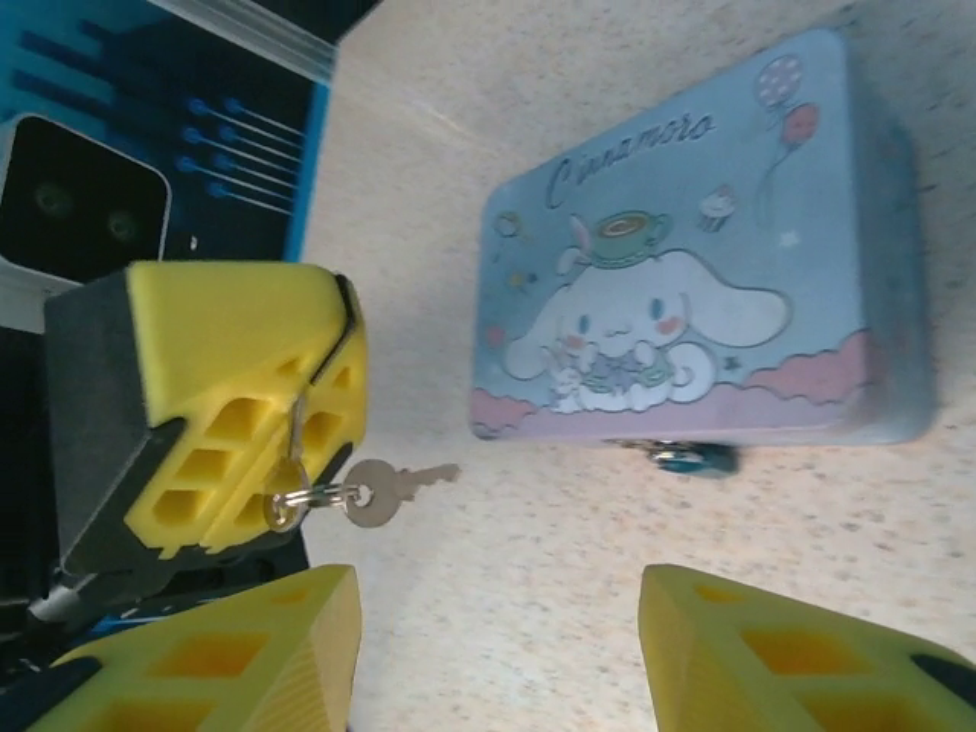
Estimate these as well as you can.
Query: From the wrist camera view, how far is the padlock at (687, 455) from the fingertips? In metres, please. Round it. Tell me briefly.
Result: The padlock at (687, 455) lies roughly 0.17 m from the fingertips.
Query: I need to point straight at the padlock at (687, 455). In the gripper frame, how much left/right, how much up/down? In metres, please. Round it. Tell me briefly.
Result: The gripper should go 0.08 m right and 0.06 m down.
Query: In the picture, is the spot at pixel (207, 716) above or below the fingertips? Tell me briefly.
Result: The spot at pixel (207, 716) appears below the fingertips in the picture.
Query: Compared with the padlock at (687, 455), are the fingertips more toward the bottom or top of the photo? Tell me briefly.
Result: The fingertips are nearer the bottom of the photo than the padlock at (687, 455).
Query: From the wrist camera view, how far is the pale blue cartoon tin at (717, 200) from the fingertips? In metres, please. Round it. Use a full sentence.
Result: The pale blue cartoon tin at (717, 200) lies roughly 0.16 m from the fingertips.
